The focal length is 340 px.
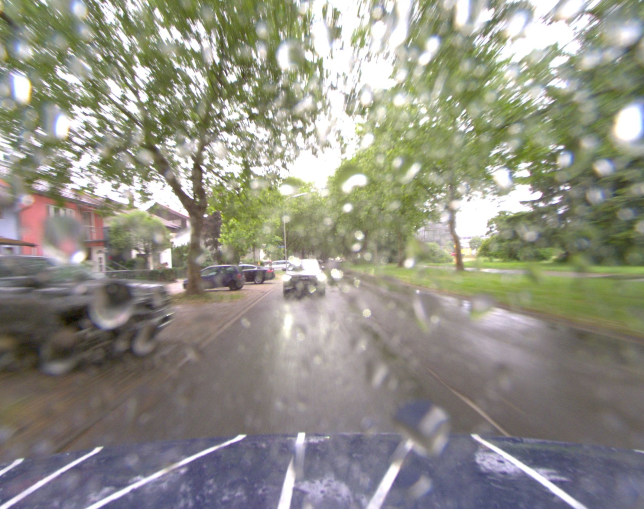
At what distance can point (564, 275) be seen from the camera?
17.7 metres

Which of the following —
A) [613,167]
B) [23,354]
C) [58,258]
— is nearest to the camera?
[23,354]

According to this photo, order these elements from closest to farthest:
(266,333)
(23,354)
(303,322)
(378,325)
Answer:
(23,354), (266,333), (378,325), (303,322)

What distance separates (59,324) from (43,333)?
0.22m

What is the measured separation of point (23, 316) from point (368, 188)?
111 feet

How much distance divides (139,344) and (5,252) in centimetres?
2112

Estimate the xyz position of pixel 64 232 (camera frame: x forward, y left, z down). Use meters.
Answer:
(23.28, 18.65, -1.55)

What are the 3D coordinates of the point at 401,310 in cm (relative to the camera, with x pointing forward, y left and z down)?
(1033, -235, 168)

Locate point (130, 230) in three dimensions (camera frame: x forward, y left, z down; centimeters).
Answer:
(2439, 1442, -177)

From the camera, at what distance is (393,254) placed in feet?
250

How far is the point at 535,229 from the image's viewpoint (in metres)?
30.3

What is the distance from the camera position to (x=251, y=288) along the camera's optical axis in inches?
787

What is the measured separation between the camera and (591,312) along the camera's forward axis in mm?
7920

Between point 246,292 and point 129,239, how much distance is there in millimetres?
11816

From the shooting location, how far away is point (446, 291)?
14.3 meters

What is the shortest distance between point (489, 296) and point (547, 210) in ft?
78.9

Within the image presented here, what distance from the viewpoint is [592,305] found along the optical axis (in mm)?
8823

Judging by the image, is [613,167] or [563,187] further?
[563,187]

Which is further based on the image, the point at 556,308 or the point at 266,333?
the point at 556,308

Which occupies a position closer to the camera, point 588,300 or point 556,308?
point 556,308

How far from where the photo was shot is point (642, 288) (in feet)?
36.5

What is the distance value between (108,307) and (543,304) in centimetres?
1021

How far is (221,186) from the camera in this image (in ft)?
57.2
